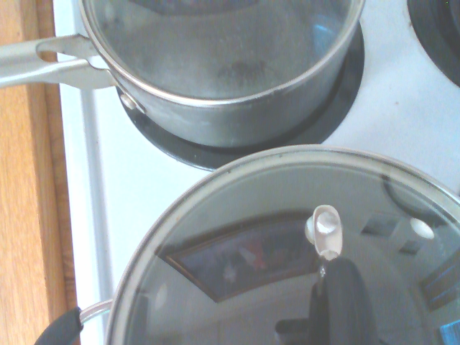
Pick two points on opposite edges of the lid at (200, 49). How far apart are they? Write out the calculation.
Actual span ≈ 13.0 cm
Endpoints: (100, 49), (330, 49)
Apparent span = 330 - 100 = 230 px
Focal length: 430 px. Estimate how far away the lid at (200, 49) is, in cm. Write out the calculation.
Depth = focal length · actual span / apparent span = 430 · 13.0 / 230 = 24.3 cm
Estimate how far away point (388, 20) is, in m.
0.347
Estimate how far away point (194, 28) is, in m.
0.264
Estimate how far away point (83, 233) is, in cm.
31.6
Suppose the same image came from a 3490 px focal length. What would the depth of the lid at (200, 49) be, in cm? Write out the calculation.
Depth = focal length · actual span / apparent span = 3490 · 13.0 / 230 = 197.3 cm
